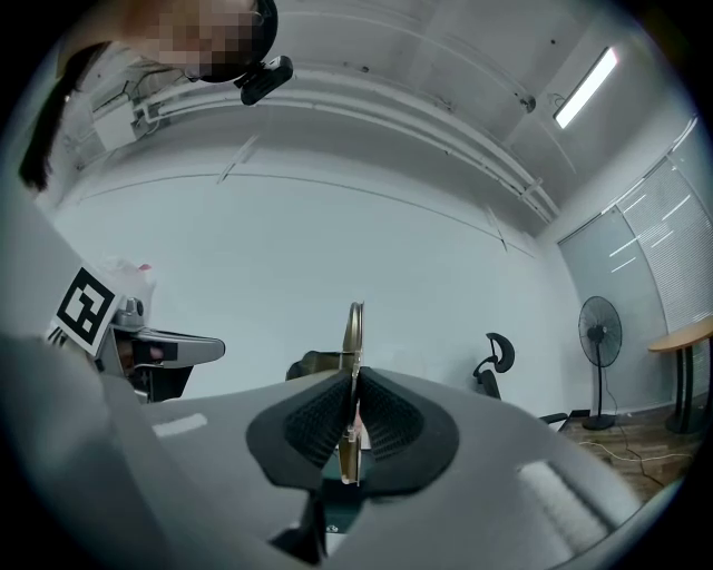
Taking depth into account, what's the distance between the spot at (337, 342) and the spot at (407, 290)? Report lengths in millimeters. The spot at (407, 290) lies at a distance from the spot at (337, 342) of about 455 millimeters.
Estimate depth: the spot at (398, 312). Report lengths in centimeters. From the viewpoint of this photo, the spot at (398, 312) is 81.1 centimeters away.
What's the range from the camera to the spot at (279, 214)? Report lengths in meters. The spot at (279, 214) has a depth from the camera of 0.867 meters.
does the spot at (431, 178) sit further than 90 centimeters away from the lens yes
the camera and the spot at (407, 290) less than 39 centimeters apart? no
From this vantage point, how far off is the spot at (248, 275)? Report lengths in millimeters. The spot at (248, 275) lies at roughly 696 millimeters from the camera.
